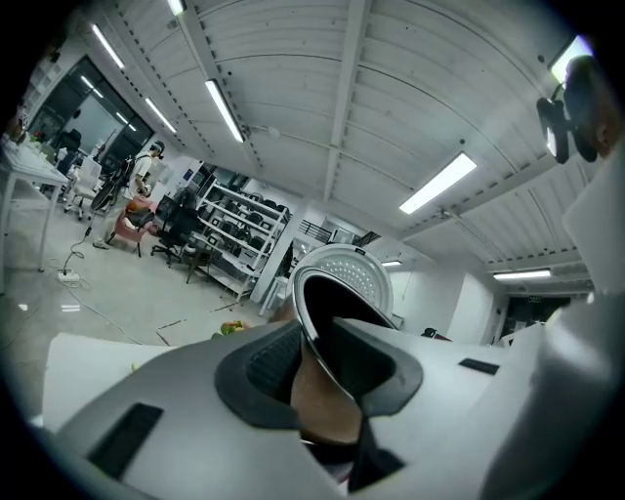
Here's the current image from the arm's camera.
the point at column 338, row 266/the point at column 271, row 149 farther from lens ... point at column 271, row 149
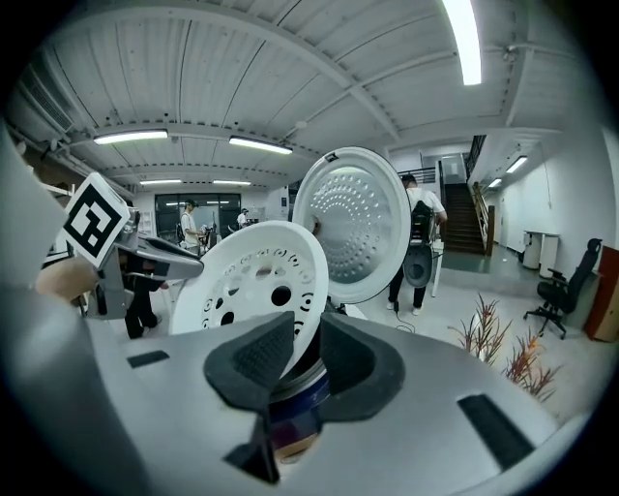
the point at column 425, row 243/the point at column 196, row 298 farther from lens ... point at column 425, row 243
